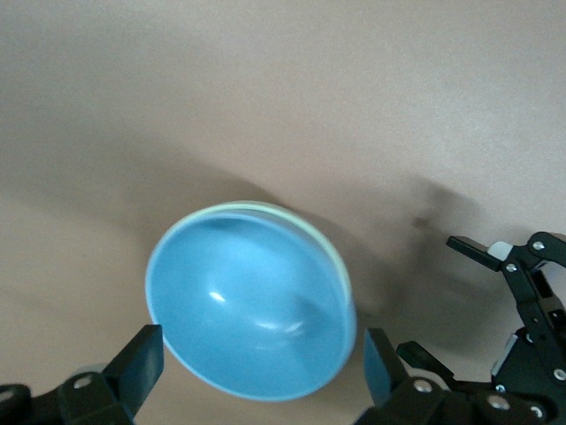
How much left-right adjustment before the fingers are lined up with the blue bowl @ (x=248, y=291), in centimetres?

1.9cm to the left.

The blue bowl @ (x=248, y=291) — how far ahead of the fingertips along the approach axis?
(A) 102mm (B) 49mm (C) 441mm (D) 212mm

(A)

